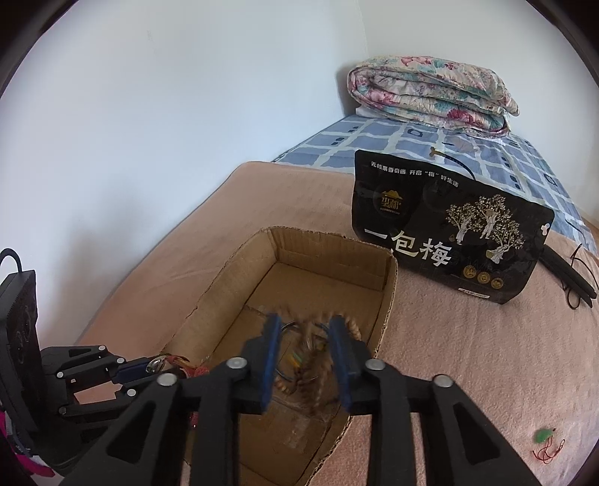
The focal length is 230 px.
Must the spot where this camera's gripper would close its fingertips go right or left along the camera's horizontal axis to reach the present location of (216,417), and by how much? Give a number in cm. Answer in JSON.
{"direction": "left", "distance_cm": 2.5}

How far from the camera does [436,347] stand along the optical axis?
0.665 feet

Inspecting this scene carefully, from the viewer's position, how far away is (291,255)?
300 millimetres

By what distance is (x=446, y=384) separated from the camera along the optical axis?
0.198ft

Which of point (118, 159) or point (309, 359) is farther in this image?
point (118, 159)

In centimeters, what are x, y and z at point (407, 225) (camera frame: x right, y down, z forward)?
(12.1, -3.9, 24.2)

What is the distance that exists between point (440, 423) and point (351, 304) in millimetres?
211

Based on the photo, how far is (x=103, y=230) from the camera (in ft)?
1.025

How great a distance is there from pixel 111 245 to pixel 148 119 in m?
0.255

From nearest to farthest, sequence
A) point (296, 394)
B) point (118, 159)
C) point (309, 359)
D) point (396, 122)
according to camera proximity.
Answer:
1. point (296, 394)
2. point (309, 359)
3. point (118, 159)
4. point (396, 122)

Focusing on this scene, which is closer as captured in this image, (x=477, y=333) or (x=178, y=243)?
(x=477, y=333)

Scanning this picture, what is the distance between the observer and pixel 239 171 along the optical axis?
1.758ft

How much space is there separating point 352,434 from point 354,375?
15.1 centimetres

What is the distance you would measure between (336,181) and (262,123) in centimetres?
30.7

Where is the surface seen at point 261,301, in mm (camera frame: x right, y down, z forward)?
(-48, 51, 279)

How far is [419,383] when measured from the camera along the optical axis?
6.9 cm

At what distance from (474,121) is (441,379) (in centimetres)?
103.2

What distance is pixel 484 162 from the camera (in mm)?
497

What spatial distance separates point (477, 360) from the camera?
17.8 cm

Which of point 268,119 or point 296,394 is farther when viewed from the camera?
point 268,119

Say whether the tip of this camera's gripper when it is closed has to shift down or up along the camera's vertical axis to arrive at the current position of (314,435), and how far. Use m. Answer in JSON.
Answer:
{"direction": "down", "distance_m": 0.123}

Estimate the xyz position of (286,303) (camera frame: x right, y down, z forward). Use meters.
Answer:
(-0.017, 0.053, 0.272)

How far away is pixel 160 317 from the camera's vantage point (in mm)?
291

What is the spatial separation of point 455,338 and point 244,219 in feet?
1.250

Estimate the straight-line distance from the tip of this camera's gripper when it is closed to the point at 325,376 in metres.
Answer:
0.111

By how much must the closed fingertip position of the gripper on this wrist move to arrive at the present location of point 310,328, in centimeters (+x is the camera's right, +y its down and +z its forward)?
(0.9, 3.9, 11.5)

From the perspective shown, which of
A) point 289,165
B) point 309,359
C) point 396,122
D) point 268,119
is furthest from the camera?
point 396,122
